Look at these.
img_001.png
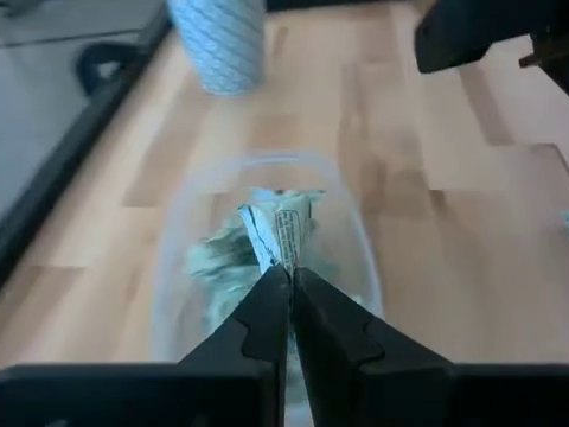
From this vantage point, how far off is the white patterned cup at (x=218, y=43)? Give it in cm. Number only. 32.1
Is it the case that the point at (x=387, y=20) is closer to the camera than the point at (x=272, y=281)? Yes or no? No.
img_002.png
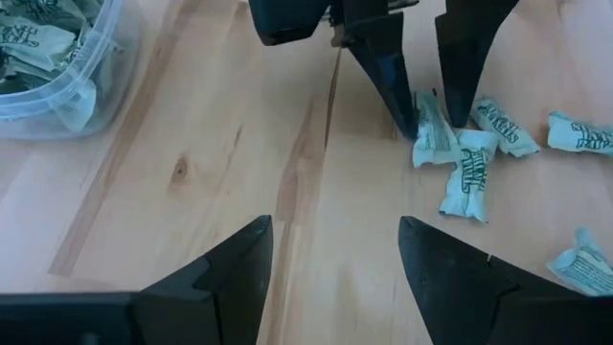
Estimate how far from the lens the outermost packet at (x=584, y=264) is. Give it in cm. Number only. 15.8
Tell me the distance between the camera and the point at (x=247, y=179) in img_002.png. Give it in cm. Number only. 18.2
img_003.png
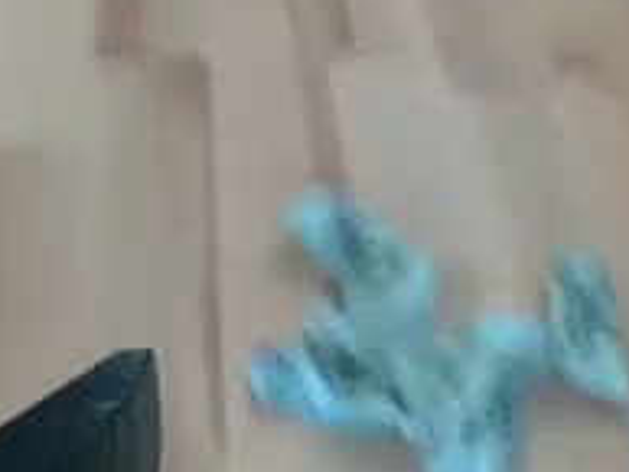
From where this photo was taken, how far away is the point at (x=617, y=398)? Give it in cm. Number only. 29.1
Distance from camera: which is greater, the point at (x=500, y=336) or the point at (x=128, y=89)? point at (x=128, y=89)
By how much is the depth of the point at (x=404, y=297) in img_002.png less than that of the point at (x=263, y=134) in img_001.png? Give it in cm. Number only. 15.9
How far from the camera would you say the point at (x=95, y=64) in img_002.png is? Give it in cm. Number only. 17.2
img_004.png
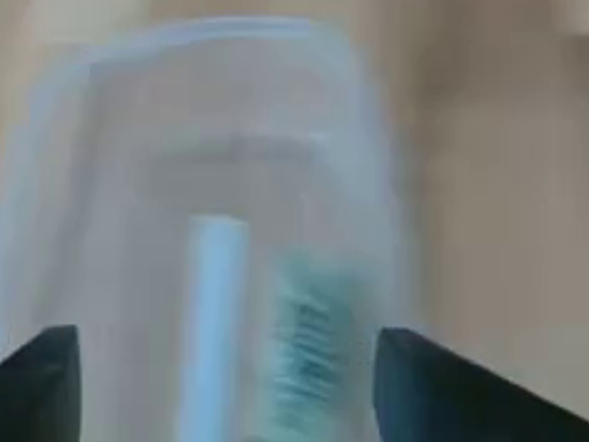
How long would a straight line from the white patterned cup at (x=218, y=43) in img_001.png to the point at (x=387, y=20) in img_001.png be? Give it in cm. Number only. 21.0
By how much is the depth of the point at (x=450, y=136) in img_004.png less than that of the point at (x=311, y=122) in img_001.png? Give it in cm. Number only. 8.5
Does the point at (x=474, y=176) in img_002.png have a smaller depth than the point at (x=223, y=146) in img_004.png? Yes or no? Yes.
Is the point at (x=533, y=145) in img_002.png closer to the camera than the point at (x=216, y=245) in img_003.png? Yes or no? Yes.
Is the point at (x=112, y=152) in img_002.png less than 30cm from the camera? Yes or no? Yes.
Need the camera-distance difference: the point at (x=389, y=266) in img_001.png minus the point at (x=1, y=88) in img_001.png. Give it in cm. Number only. -214.4
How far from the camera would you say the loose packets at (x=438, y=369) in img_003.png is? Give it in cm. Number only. 28.9
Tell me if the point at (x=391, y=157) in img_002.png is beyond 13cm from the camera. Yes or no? Yes.
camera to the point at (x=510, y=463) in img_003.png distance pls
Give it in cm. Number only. 27.7
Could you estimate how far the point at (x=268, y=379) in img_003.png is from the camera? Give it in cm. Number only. 28.6
